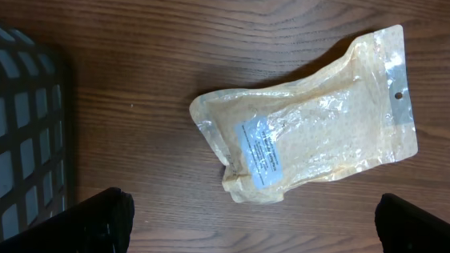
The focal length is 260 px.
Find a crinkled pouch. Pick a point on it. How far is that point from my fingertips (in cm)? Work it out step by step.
Where the fingertips would meet: pixel (248, 203), depth ≈ 9.5 cm
Crinkled pouch: pixel (313, 128), depth ≈ 26.8 cm
Forward = object depth - fingertip depth = 26.8 - 9.5 = 17.3 cm
Right of the fingertips ≈ 6.5 cm
Down from the fingertips ≈ -1.7 cm
Straight-line distance = √(forward² + right² + down²) = √(17.3² + 6.5² + (-1.7)²) = 18.6 cm
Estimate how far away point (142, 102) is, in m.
0.274
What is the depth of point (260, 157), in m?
0.261
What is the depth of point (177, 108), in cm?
28.0
